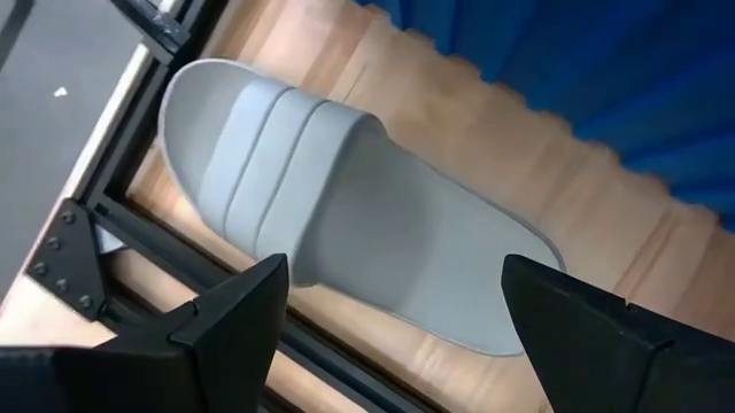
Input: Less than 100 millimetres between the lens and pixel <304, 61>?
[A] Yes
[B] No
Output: [B] No
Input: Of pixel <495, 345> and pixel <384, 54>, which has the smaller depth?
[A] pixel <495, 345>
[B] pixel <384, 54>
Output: [A] pixel <495, 345>
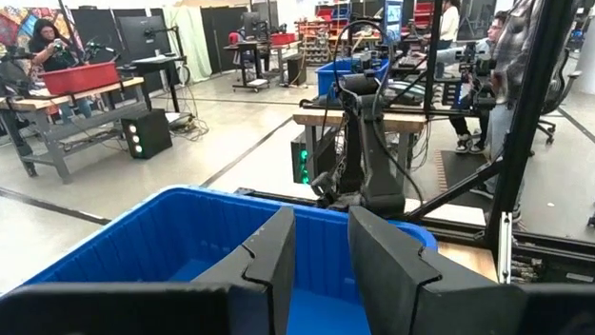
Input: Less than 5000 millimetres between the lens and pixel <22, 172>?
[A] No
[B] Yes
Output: [B] Yes
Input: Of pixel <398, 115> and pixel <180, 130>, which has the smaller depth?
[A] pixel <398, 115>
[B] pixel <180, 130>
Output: [A] pixel <398, 115>
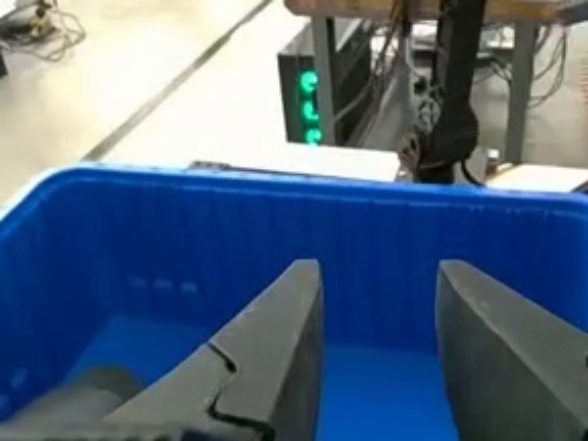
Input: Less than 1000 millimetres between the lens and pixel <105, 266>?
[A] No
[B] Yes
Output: [B] Yes
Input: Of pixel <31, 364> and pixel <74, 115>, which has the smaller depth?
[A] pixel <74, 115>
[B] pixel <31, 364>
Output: [B] pixel <31, 364>
